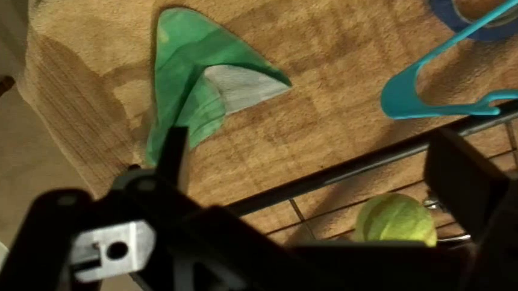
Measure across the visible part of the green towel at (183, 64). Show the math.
Real size ~ 13.5 cm
Edge pixels: (158, 23), (220, 125)
Size in the image = sqrt((220 - 158)**2 + (125 - 23)**2) = 119 px
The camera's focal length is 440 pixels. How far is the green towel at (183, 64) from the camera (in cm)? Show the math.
Depth = focal length * real size / size in the image = 440 * 13.5 / 119 = 49.9 cm
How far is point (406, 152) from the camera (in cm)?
36.3
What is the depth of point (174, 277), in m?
0.098
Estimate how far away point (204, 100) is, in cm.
48.0
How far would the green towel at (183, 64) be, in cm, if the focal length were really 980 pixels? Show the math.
Depth = focal length * real size / size in the image = 980 * 13.5 / 119 = 111.2 cm
